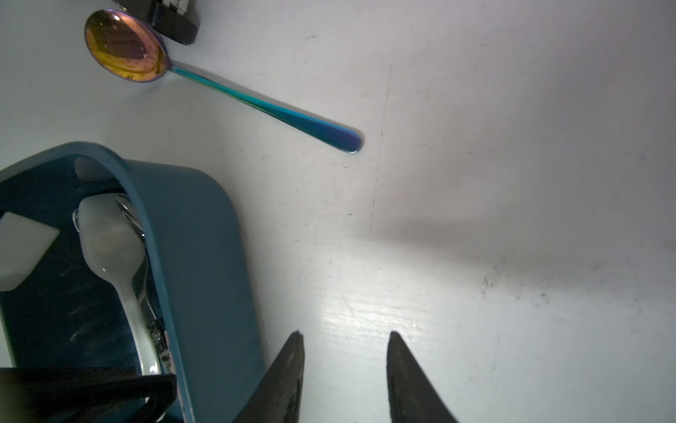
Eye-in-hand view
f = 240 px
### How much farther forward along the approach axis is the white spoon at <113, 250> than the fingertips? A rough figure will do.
8 cm

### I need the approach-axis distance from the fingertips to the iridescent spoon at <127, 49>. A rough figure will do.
12 cm

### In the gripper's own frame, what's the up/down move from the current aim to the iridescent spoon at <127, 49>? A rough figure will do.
up: 11 cm

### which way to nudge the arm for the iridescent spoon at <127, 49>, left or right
left

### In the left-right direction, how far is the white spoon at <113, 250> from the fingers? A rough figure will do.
left: 17 cm

